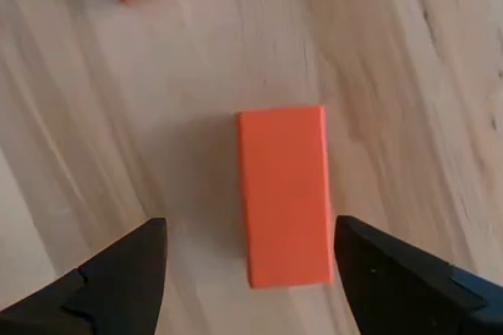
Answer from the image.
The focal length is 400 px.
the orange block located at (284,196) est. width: 3cm.
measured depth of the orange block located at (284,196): 13cm.
